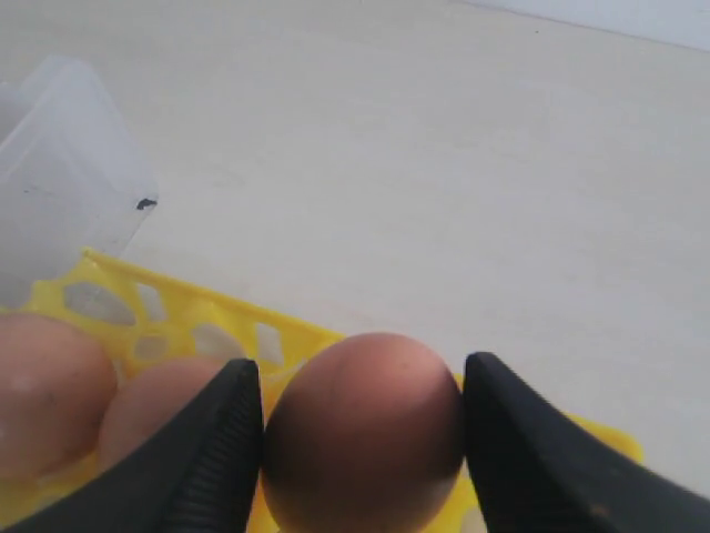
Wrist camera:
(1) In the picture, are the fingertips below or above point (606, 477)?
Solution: above
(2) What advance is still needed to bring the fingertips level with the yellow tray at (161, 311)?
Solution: 2.9 in
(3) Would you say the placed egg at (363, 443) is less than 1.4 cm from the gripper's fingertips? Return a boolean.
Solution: false
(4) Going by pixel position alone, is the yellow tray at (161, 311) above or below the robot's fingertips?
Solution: above
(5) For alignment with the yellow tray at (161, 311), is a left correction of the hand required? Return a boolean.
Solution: true
